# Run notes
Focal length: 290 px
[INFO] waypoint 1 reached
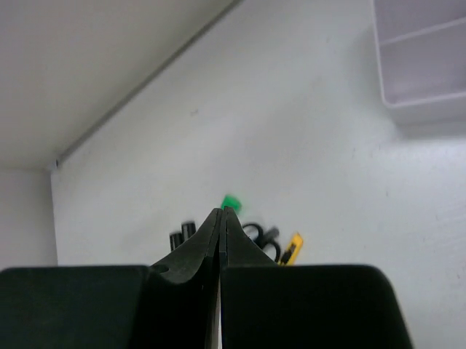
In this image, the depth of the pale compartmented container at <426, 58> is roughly 24.3 centimetres.
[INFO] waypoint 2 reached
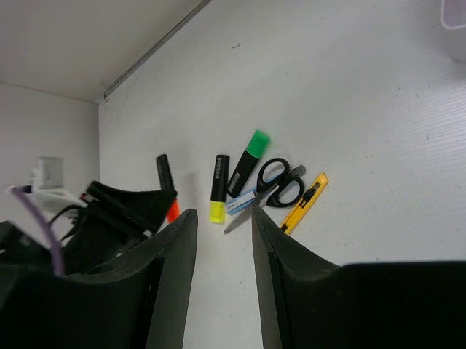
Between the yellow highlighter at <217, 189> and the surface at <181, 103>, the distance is 20.4 centimetres.
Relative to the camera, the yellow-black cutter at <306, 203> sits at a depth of 35.1 centimetres.
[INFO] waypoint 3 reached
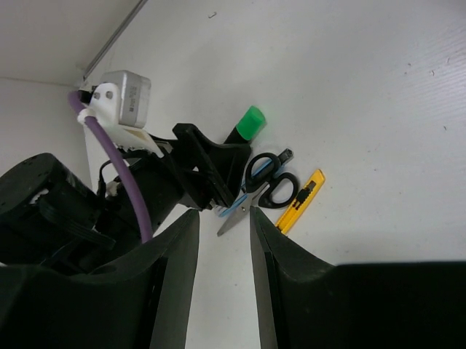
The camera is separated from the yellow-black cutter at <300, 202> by 30.2 centimetres.
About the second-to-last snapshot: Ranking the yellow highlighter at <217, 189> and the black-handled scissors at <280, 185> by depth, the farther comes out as the yellow highlighter.
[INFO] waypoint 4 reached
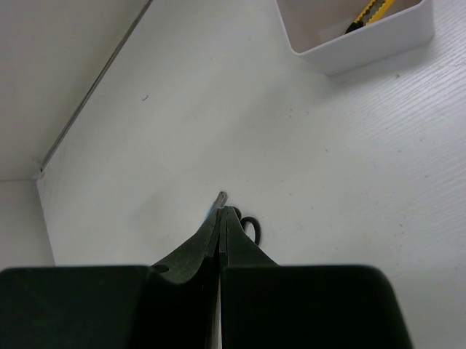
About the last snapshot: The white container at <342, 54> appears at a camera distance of 22.9 centimetres.
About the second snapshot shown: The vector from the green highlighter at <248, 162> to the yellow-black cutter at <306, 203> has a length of 10.2 centimetres.
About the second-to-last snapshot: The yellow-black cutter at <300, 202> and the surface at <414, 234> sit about 10.6 centimetres from each other.
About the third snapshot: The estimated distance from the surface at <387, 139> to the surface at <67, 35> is 62.5 centimetres.
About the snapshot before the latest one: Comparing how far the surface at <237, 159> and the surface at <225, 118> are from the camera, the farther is the surface at <225, 118>.
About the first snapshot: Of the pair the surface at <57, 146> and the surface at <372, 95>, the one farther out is the surface at <57, 146>.
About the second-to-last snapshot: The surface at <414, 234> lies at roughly 23.8 centimetres from the camera.
